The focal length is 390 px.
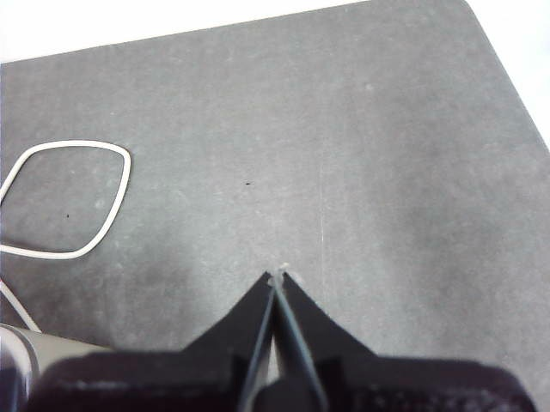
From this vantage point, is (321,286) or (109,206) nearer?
(321,286)

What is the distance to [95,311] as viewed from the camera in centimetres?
43.1

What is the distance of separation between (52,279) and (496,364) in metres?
0.486

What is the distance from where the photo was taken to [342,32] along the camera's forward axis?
591 millimetres

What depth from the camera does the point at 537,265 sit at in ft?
1.384

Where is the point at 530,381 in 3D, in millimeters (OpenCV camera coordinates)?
(241, 172, 375)

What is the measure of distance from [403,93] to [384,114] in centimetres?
4.6

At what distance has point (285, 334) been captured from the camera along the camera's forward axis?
0.103 m

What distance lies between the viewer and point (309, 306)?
0.102 metres

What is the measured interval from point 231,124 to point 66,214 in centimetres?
23.7

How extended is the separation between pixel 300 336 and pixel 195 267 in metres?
0.376

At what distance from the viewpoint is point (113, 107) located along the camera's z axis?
1.820 feet

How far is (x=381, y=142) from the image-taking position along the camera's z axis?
0.502 m

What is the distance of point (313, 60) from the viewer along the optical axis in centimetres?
57.0

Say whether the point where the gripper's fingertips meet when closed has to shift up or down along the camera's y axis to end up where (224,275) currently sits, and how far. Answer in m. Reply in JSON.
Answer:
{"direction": "down", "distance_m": 0.054}

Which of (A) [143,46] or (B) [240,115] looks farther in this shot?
(A) [143,46]

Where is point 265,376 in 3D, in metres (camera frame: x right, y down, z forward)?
(-0.005, 0.050, 0.112)

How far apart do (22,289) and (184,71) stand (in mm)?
357

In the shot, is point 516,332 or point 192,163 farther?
point 192,163

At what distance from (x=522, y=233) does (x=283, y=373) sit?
0.420 m

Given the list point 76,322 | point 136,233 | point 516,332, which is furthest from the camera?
point 136,233

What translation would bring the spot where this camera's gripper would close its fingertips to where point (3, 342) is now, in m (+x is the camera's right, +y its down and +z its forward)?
(-0.175, 0.061, 0.110)

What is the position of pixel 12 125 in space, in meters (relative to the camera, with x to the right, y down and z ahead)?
(-0.382, -0.112, 0.551)

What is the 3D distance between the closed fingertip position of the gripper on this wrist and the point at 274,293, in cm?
2.3

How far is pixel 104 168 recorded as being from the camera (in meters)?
0.511

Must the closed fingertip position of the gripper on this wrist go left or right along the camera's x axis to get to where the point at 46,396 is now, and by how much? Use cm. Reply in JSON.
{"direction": "left", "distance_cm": 3.2}

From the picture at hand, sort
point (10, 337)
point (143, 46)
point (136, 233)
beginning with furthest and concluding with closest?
point (143, 46) > point (136, 233) > point (10, 337)
